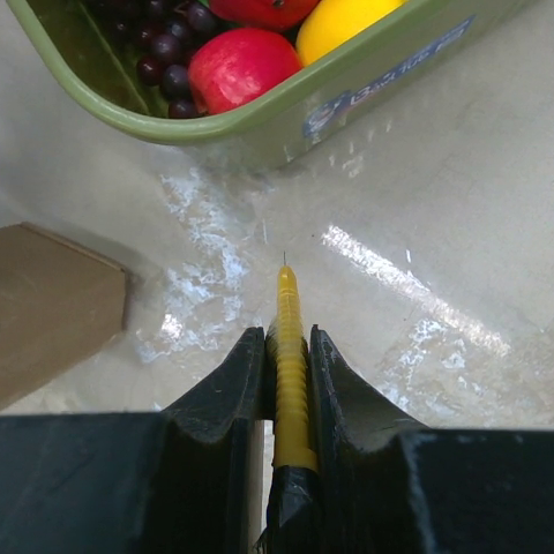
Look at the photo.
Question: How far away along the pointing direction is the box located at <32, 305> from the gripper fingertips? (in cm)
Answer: about 8.3 centimetres

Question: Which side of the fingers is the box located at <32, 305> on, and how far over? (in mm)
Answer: 156 millimetres to the left

